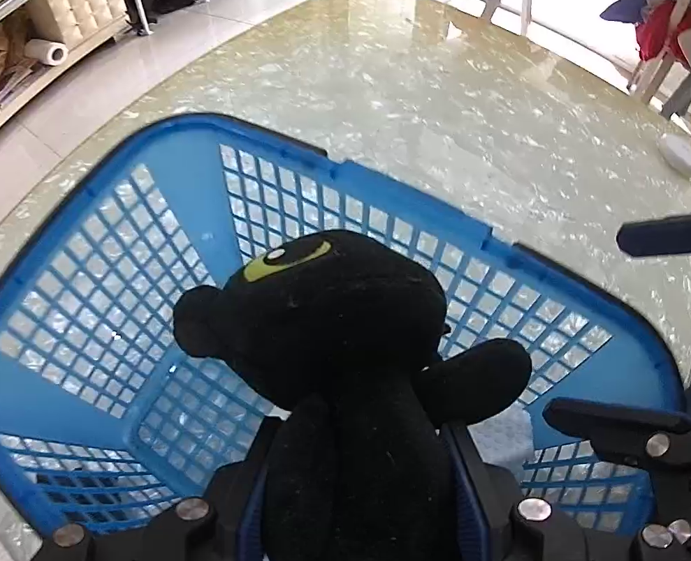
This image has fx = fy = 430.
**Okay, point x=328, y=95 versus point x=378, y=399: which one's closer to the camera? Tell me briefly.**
That would be point x=378, y=399.

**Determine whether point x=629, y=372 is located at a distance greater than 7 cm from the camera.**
yep

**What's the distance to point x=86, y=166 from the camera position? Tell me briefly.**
Its depth is about 34.9 cm.

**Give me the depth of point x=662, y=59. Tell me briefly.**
The camera is 54.2 cm from point x=662, y=59.

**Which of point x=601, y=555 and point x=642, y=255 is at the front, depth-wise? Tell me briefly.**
The closer one is point x=601, y=555.

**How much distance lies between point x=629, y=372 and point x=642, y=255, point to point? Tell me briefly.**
Estimated: 5.9 cm.

